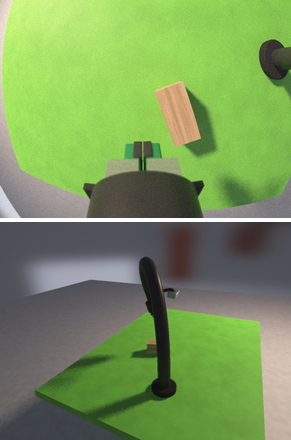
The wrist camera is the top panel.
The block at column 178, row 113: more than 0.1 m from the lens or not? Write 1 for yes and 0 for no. 1
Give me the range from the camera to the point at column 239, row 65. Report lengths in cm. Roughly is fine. That's 23 cm.
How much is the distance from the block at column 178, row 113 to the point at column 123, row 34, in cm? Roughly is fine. roughly 19 cm
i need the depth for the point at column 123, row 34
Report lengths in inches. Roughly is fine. 10 in or so.
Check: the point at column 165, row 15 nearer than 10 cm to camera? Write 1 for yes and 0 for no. 0
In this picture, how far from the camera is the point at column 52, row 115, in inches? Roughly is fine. Close to 12 in.
